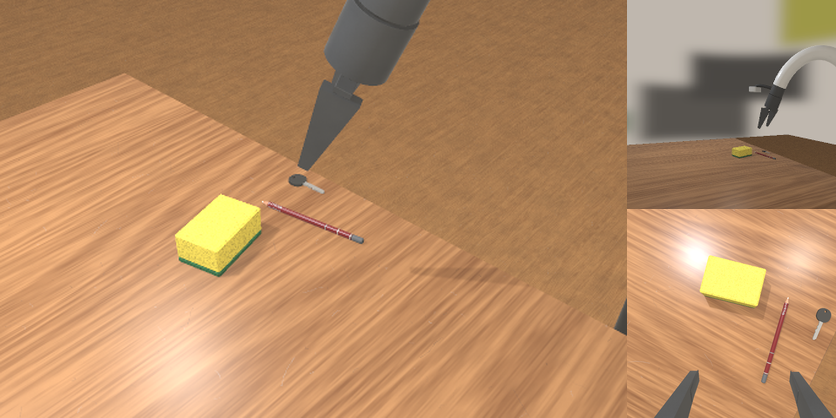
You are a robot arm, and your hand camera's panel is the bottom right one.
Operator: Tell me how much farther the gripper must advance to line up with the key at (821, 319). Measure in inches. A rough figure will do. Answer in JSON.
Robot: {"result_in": 6}
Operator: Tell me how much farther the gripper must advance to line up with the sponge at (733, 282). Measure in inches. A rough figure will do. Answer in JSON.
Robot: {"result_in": 6}
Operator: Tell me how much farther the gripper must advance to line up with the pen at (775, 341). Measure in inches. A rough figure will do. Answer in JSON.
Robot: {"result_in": 5}
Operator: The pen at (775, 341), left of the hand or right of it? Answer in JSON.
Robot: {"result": "right"}
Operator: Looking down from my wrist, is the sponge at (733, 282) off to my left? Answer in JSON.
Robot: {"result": true}
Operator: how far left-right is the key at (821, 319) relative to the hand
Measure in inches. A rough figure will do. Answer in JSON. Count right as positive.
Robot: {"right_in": 5}
